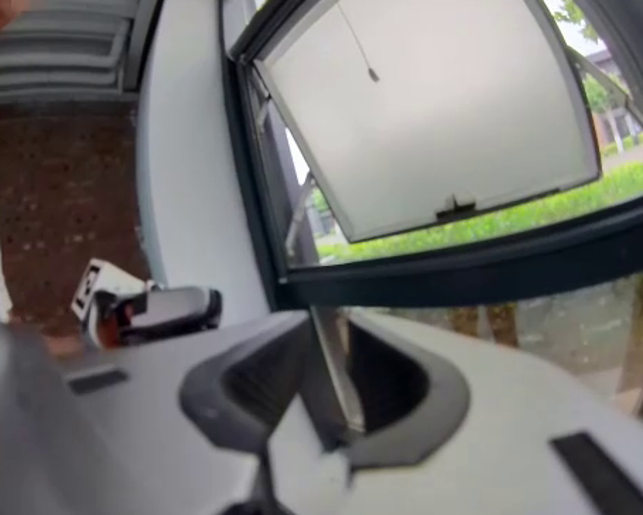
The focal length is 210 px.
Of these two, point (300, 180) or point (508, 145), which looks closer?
point (508, 145)

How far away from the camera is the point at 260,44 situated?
457mm

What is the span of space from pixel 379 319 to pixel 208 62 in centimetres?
90.8

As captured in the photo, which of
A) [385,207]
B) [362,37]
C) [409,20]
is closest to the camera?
[409,20]

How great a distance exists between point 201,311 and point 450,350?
6.56 inches

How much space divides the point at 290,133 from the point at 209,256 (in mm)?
478

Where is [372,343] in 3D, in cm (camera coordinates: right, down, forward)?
(2.2, 3.8, 9.3)

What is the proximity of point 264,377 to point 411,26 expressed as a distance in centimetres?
70.1

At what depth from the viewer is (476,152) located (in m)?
0.432

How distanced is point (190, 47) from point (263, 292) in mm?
876

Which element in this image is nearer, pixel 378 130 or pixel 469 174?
pixel 469 174

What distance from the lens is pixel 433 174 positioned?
534 mm

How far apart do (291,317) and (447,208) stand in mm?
599

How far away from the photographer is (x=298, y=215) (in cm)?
66.5

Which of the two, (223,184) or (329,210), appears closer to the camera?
(223,184)

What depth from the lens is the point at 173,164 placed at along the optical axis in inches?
17.77

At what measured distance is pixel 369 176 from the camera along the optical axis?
2.122ft

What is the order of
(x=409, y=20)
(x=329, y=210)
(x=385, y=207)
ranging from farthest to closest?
(x=329, y=210)
(x=385, y=207)
(x=409, y=20)

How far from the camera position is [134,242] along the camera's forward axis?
121.0cm

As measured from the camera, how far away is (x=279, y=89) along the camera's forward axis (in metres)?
0.608

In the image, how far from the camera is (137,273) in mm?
1220

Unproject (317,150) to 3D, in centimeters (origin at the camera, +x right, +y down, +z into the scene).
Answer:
(-1.6, -37.9, 69.5)

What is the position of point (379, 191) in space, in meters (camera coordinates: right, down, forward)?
(0.193, -0.213, 0.662)
